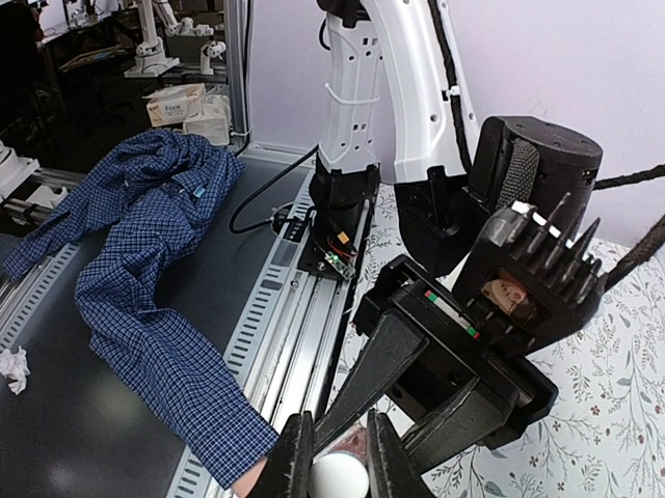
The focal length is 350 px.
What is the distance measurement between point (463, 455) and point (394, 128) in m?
0.564

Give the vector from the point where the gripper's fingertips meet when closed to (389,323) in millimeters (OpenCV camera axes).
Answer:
(20, -22, 43)

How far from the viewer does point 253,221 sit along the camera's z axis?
0.576m

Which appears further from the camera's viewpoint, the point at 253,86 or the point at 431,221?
the point at 253,86

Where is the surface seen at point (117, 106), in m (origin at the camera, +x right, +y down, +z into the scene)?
(-1.766, -1.150, 2.372)

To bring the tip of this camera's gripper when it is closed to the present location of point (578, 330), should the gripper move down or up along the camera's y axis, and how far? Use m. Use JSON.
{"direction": "up", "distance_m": 0.032}

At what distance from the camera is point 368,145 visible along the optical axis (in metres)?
0.418

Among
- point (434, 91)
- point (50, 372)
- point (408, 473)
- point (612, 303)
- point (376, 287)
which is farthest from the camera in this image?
point (612, 303)

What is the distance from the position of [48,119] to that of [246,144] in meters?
2.756

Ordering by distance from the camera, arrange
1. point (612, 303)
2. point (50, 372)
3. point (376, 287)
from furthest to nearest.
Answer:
point (612, 303), point (50, 372), point (376, 287)

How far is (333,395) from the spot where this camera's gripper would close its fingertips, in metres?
0.322

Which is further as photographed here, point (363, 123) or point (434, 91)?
point (363, 123)

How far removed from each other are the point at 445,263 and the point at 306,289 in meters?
0.282

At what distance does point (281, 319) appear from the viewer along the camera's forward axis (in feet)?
1.492

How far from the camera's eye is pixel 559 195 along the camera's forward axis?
0.479 ft

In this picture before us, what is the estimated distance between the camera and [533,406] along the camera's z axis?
12.7 cm

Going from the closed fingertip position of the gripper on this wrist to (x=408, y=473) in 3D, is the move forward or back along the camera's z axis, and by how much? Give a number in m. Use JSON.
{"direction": "back", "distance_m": 0.032}

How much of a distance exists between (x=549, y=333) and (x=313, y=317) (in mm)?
396

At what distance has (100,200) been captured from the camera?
52.7 centimetres

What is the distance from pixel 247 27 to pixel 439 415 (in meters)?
0.662

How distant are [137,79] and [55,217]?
75.2 cm

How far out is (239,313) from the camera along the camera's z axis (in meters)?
0.454

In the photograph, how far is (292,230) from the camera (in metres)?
0.566

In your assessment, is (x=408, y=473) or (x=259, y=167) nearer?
(x=408, y=473)

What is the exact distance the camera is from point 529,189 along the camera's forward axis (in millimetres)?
152

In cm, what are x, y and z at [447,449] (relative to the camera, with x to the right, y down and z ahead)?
(4.1, 7.3, 10.9)

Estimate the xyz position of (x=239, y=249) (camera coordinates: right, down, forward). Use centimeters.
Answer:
(-14.5, 0.4, 53.2)
